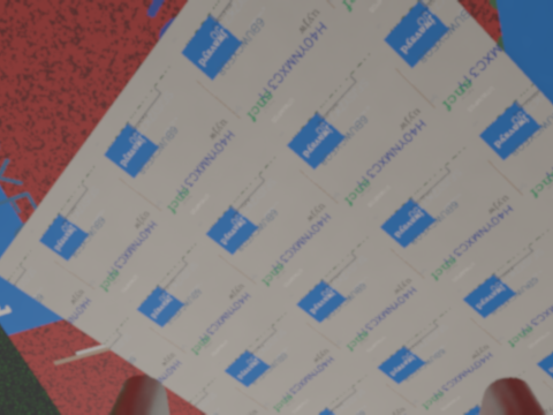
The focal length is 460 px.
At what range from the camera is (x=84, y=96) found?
0.179 meters

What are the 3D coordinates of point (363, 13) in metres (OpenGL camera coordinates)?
(0.031, 0.068, -0.163)

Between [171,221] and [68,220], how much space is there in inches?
1.75

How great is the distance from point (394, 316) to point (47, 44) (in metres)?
0.181

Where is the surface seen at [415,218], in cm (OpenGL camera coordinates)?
(5.8, -0.5, -19.2)

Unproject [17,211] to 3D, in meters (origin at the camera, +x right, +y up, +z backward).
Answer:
(-0.111, -0.002, -0.199)

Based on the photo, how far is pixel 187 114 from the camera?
0.589 ft

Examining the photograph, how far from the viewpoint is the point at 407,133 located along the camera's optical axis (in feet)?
0.586

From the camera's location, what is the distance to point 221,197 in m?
0.192

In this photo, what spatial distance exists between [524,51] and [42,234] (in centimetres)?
20.6

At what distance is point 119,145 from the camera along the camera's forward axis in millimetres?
186

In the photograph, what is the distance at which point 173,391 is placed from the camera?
0.763 feet

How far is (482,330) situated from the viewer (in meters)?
0.211

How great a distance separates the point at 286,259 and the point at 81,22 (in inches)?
4.80

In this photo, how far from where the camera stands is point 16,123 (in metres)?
0.184

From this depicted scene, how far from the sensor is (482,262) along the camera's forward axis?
19.8cm
